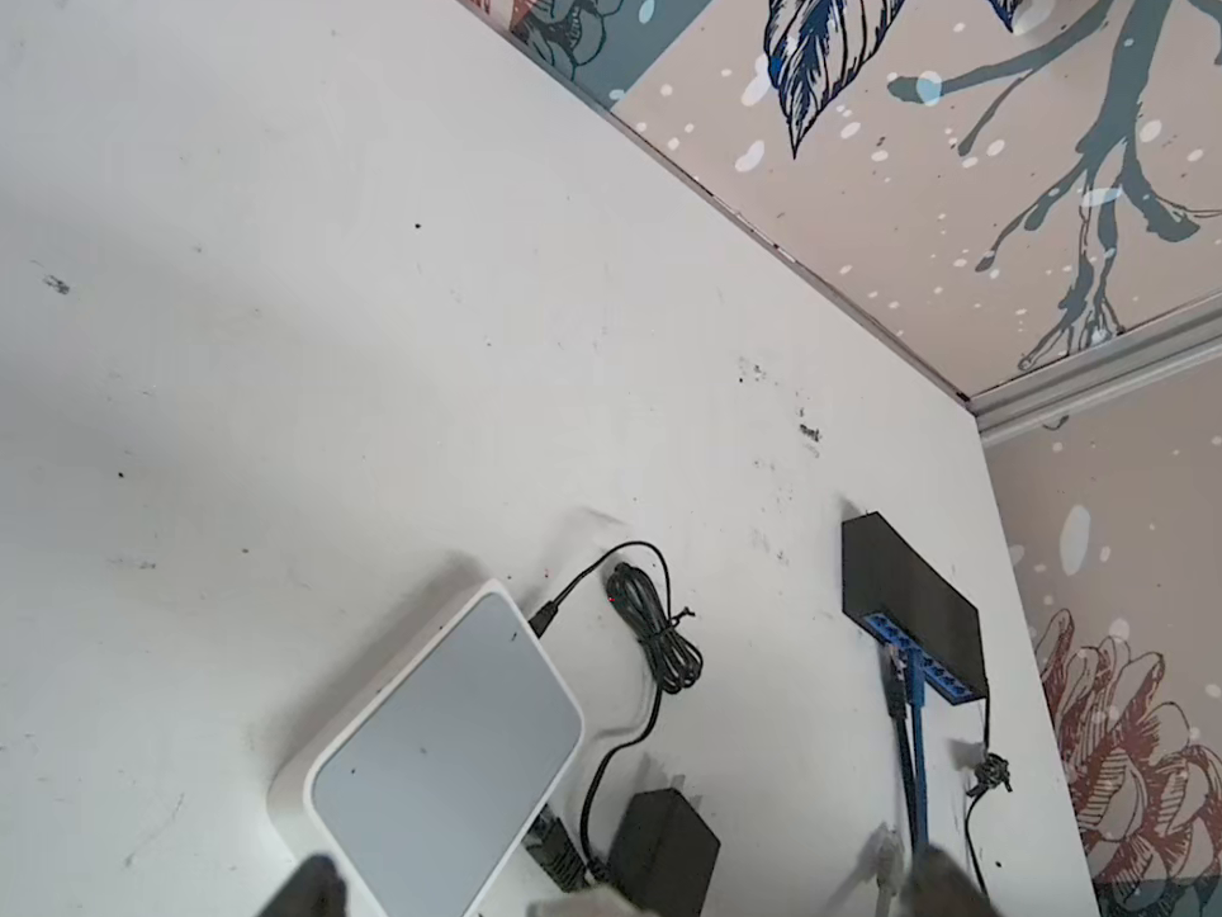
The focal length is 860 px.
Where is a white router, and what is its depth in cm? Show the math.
Pixel: (417, 788)
Opposite edges: (360, 695), (513, 851)
Size in the image = sqrt((513 - 360)**2 + (851 - 695)**2) = 219 px
Actual size ~ 7.3 cm
Depth = focal length * actual size / size in the image = 860 * 7.3 / 219 = 28.7 cm
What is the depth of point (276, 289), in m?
0.327
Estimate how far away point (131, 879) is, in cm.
22.8
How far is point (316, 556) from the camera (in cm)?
30.0
